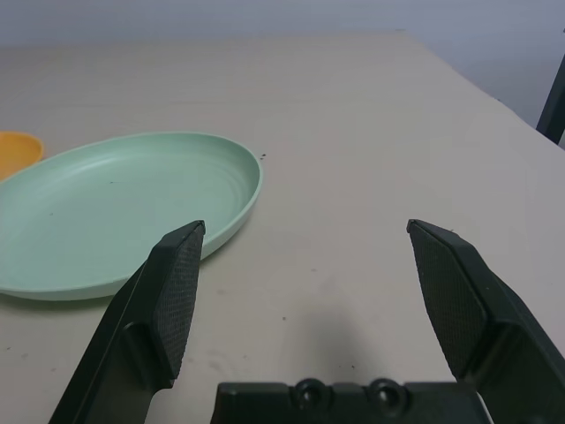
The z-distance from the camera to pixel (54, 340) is 0.162m.
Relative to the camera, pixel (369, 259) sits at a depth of 0.200m.
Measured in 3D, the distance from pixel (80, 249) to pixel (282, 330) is 0.135m.
